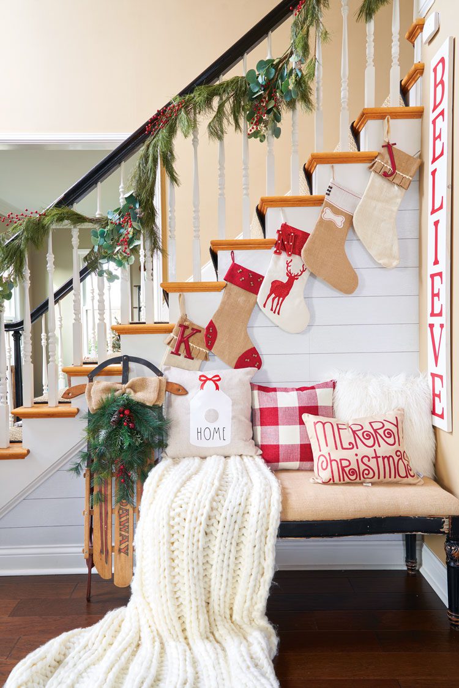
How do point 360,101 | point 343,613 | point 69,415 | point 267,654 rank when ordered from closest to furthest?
point 267,654, point 343,613, point 69,415, point 360,101

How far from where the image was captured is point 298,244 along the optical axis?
215 cm

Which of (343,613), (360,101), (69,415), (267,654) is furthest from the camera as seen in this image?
(360,101)

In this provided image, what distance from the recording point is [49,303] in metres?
2.25

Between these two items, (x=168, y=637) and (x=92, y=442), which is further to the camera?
(x=92, y=442)

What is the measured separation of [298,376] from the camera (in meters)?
2.19

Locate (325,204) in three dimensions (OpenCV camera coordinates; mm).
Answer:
(400, -581, 2113)

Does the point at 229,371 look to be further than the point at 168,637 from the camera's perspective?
Yes

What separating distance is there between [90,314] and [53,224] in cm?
415

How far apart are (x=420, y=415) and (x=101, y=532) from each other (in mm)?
1320

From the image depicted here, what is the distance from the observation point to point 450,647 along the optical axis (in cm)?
163

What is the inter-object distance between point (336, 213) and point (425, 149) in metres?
0.43

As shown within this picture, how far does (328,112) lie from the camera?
11.3 feet

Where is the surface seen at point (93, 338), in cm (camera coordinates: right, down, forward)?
(-112, -5, 418)

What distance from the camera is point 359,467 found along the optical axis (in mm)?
1795

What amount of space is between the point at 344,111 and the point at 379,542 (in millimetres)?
1862

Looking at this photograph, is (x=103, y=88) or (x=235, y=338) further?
(x=103, y=88)

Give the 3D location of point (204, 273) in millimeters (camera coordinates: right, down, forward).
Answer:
(-153, -425, 3049)

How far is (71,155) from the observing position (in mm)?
4617

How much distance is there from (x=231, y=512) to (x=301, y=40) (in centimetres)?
184

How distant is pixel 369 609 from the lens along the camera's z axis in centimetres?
186

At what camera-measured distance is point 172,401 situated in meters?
2.05

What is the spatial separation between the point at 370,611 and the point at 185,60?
11.5ft
